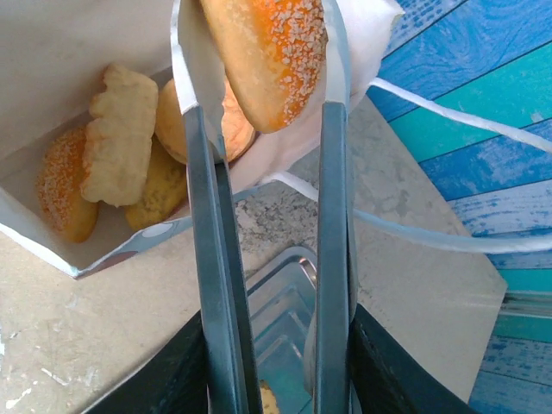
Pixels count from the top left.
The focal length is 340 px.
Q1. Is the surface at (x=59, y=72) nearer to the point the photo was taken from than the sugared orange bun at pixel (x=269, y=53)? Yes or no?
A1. No

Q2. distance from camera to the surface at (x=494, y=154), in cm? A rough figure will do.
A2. 52 centimetres

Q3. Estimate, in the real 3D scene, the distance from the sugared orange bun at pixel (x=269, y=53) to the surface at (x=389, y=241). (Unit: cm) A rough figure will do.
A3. 44 centimetres

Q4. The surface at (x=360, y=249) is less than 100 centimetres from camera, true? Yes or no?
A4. Yes

